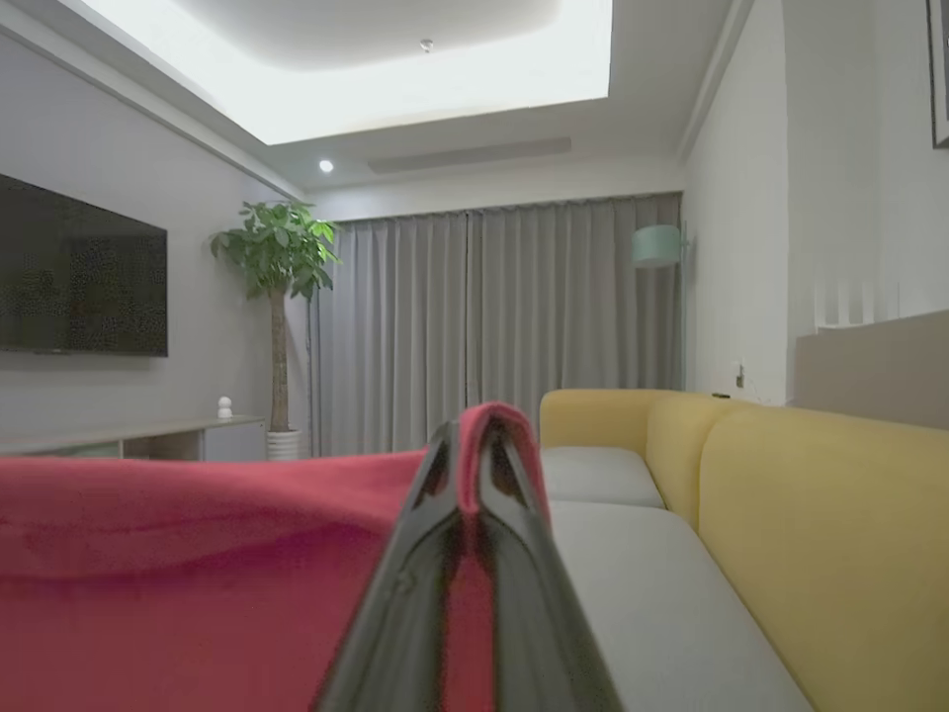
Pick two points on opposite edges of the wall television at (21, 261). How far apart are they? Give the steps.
Physical size ≈ 70.8 cm
Opposite edges: (18, 352), (25, 182)
Apparent size = √((25 − 18)² + (352 − 182)²) = 170 px
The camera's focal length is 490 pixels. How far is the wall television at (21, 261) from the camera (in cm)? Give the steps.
Depth = focal length × physical size / apparent size = 490 × 70.8 / 170 = 204.1 cm
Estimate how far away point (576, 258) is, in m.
3.557
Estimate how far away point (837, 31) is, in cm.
149.3
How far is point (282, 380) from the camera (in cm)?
339.0
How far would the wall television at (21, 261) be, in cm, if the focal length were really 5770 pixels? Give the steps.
Depth = focal length × physical size / apparent size = 5770 × 70.8 / 170 = 2403.0 cm
